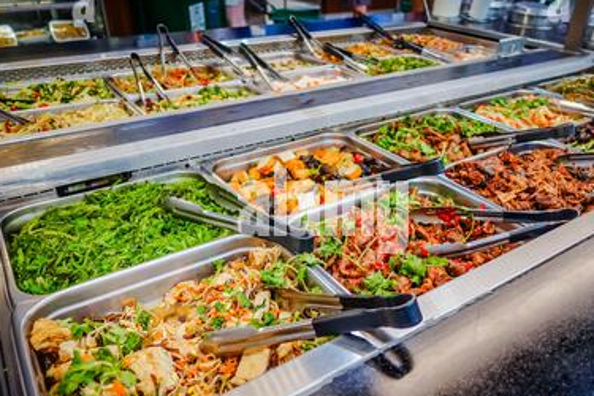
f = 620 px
- For this image, determine the depth of the stainless steel serving tray at [146, 293].
(A) 189.0 centimeters
(B) 65.6 centimeters
(C) 93.3 centimeters
(D) 132.8 centimeters
- (B)
- For this image, determine the depth of the black handled tong at [320, 325].
(A) 55.0 centimeters
(B) 111.6 centimeters
- (A)
- For this image, determine the depth of the point at [540, 300].
(A) 207.9 centimeters
(B) 62.1 centimeters
(C) 113.7 centimeters
(D) 380.3 centimeters
- (B)
- For this image, determine the depth of the point at [266, 260].
(A) 69.0 centimeters
(B) 40.3 centimeters
- (A)
